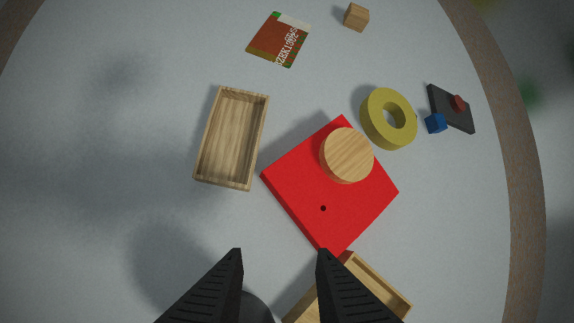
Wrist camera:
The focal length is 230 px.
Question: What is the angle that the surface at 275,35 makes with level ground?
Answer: 0 deg.

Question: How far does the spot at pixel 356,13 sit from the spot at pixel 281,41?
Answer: 0.112 m.

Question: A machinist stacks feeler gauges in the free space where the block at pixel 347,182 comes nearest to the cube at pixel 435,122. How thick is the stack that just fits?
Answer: 0.112 m.

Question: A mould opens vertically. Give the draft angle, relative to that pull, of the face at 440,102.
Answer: 90 deg.

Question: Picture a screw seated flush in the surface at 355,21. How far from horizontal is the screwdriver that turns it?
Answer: 0 deg.

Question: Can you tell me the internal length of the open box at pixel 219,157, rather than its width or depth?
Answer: 0.079 m.

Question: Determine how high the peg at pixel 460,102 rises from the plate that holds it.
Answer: 0.012 m.

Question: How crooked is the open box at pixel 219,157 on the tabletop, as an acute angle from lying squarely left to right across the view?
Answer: 80 deg.

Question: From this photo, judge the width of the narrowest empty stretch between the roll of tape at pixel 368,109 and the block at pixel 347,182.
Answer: 0.024 m.

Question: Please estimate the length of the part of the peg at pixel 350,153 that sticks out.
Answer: 0.013 m.

